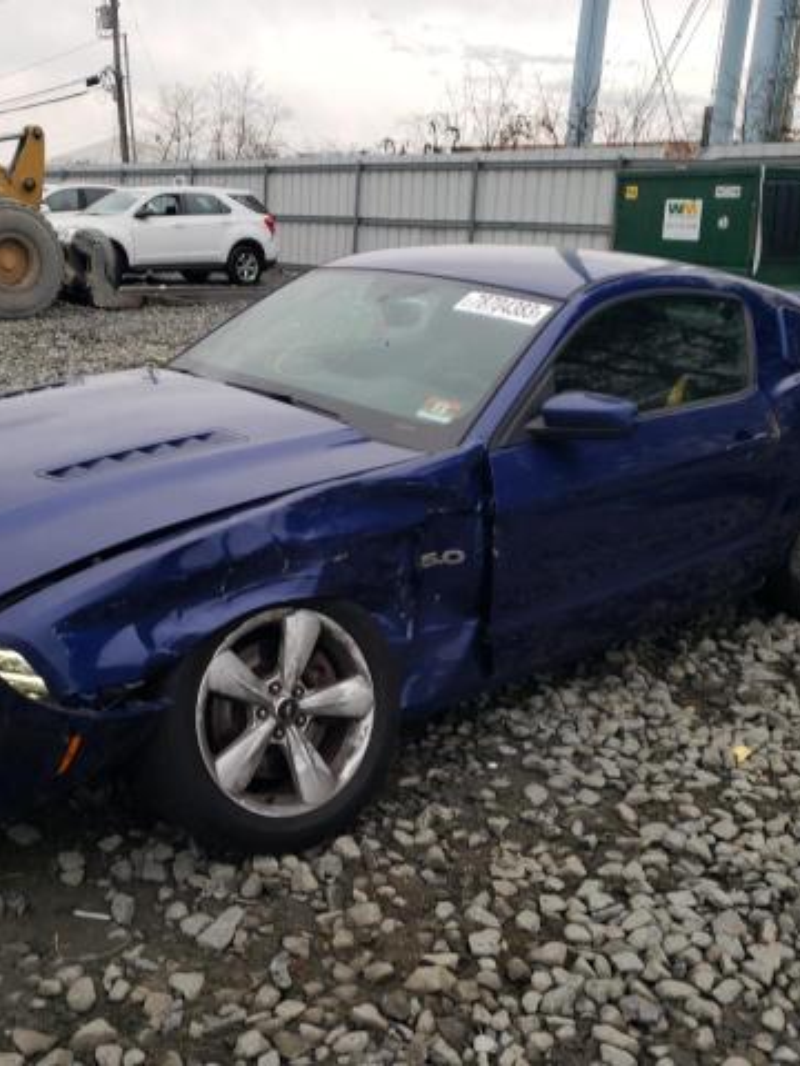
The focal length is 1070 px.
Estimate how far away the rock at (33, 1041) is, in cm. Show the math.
Edge pixels: (10, 1034), (52, 1048)
Actual span ≈ 8.8 cm
Span in pixels = √((52 − 10)² + (1048 − 1034)²) = 44 px
Depth = focal length × actual span ÷ span in pixels = 1070 × 8.8 ÷ 44 = 214.0 cm
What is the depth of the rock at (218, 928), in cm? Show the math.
Edge pixels: (203, 946), (243, 909)
Actual span ≈ 12.5 cm
Span in pixels = √((243 − 203)² + (946 − 909)²) = 54 px
Depth = focal length × actual span ÷ span in pixels = 1070 × 12.5 ÷ 54 = 247.7 cm
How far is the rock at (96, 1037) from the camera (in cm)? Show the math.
Edge pixels: (70, 1046), (113, 1028)
Actual span ≈ 9.4 cm
Span in pixels = √((113 − 70)² + (1046 − 1028)²) = 47 px
Depth = focal length × actual span ÷ span in pixels = 1070 × 9.4 ÷ 47 = 214.0 cm
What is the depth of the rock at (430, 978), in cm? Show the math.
Edge pixels: (406, 980), (456, 980)
Actual span ≈ 10.9 cm
Span in pixels = 456 − 406 = 50 px
Depth = focal length × actual span ÷ span in pixels = 1070 × 10.9 ÷ 50 = 233.3 cm
